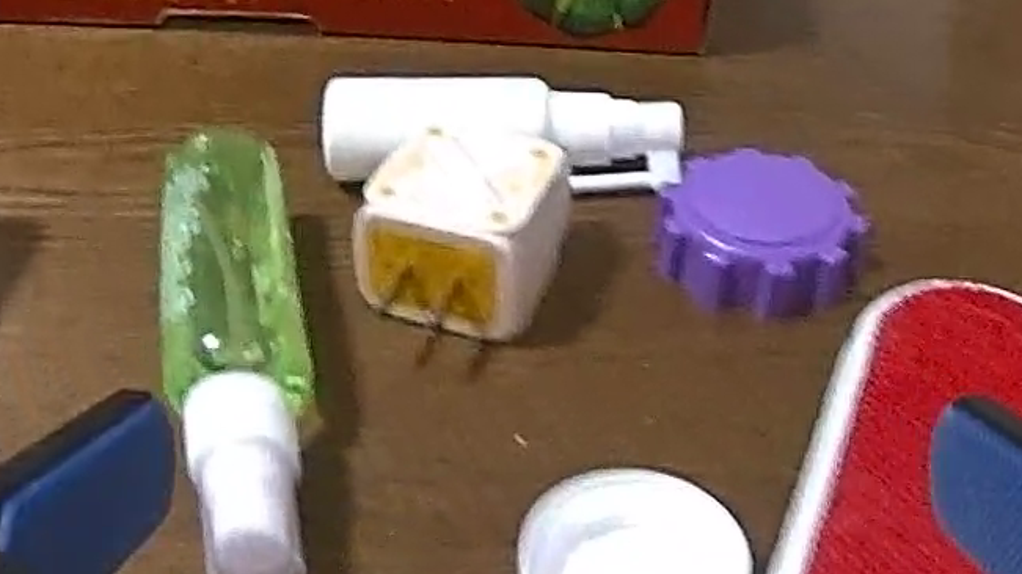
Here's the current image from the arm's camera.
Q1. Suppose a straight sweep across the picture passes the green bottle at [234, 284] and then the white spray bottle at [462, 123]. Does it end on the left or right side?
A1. right

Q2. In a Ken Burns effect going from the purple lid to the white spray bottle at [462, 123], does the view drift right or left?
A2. left

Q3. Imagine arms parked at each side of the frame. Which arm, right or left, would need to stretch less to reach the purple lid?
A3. right

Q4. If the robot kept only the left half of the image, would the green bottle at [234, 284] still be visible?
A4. yes

